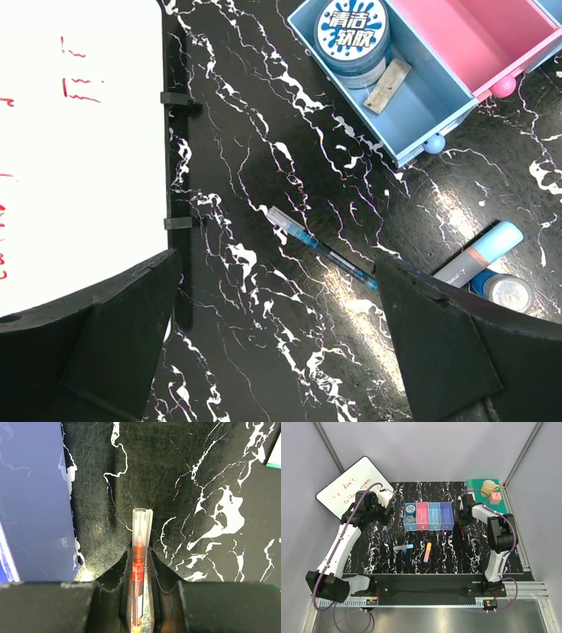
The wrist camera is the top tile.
<question>fingertips—the blue round bottle @ (354, 39) distance, in centimeters? Number only.</question>
<answer>23.1</answer>
<question>What distance is the small eraser @ (388, 85) from the camera at, in centimeters? Number only.</question>
<answer>34.0</answer>
<question>Which direction and how far sideways to align the fingertips with the blue pen @ (321, 249), in centimeters? Number only. Positive means right.</question>
<answer>4.2</answer>
<question>For the next grasp on the small eraser @ (388, 85), shift left or shift right?</question>
<answer>right</answer>
<question>With 7 cm more along my pointing direction, would I still be short of the blue pen @ (321, 249)? Write 1 for yes and 0 for no.</question>
<answer>1</answer>
